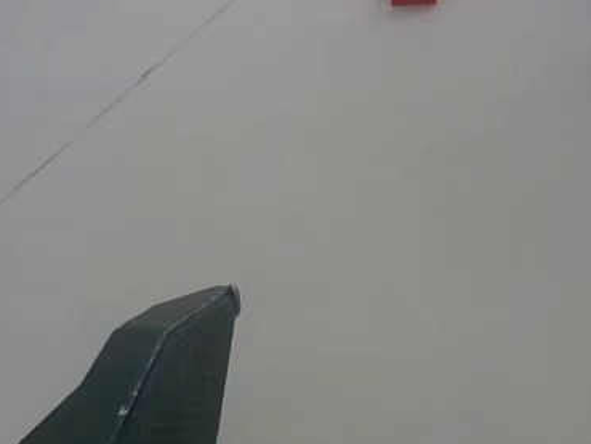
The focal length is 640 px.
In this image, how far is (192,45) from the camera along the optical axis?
1.378 feet

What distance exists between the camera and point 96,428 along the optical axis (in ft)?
0.204

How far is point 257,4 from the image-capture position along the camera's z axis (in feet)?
1.497

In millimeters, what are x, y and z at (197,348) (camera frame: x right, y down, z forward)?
(-12, 16, 82)

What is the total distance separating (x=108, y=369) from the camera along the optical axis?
7.0cm

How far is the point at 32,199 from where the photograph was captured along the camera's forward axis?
1.061 ft

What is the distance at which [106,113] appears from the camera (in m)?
0.375

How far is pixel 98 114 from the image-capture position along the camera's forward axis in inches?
14.82

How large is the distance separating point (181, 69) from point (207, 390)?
0.338m

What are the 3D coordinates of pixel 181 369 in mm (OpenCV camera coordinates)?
(-13, 17, 76)

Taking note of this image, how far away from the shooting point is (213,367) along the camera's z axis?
0.288 ft

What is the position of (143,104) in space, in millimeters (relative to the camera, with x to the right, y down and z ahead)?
(-84, -65, 374)

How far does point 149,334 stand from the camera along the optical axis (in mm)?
75
